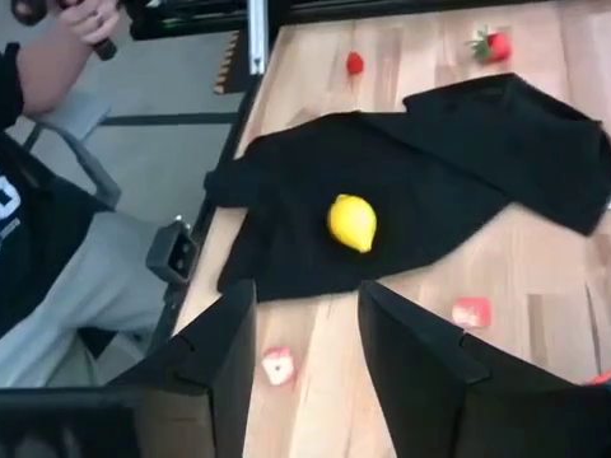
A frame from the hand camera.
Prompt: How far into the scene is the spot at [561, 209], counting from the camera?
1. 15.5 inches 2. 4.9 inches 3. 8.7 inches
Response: 1

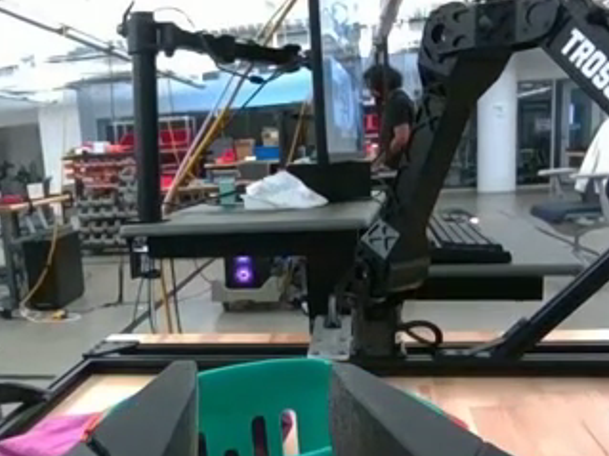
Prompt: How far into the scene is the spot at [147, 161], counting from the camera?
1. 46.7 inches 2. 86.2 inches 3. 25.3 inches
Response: 1

